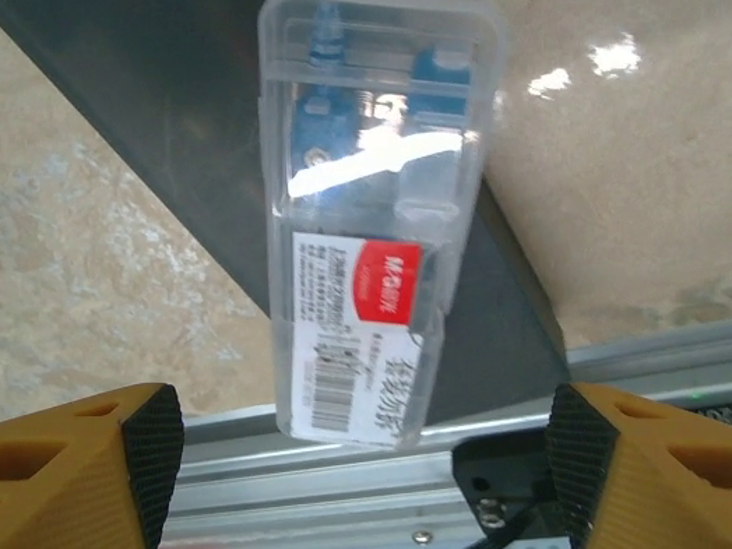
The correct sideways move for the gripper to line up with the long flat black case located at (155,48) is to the left.
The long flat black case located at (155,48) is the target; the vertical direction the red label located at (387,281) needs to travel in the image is up.
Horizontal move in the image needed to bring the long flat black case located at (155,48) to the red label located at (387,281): right.
